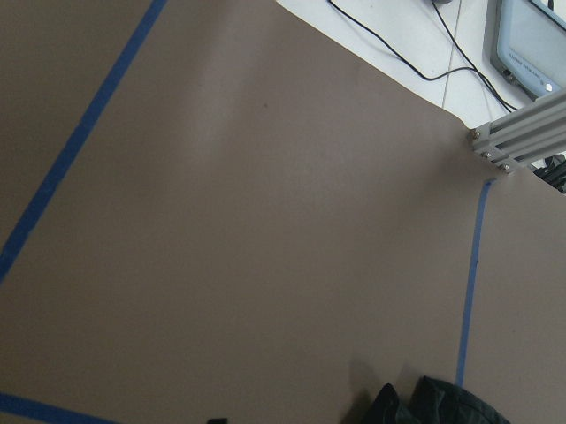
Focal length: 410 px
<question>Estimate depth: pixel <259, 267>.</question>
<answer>331 mm</answer>
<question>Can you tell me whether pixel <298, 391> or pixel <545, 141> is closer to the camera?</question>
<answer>Pixel <298, 391></answer>
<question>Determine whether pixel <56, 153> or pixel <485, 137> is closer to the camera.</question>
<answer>Pixel <56, 153></answer>
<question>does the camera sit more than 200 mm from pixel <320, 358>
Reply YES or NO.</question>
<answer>YES</answer>
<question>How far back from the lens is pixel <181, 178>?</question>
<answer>321 mm</answer>
